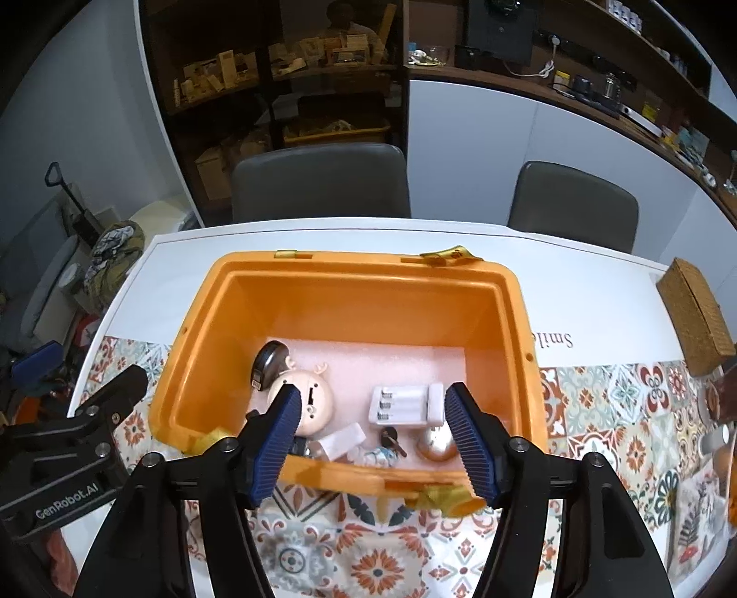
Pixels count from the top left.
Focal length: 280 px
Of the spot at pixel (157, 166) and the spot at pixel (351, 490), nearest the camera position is the spot at pixel (351, 490).
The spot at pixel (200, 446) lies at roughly 15.1 cm from the camera.
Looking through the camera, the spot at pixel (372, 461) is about 26.7 cm away.
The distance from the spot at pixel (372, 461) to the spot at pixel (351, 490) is 13.4 cm.
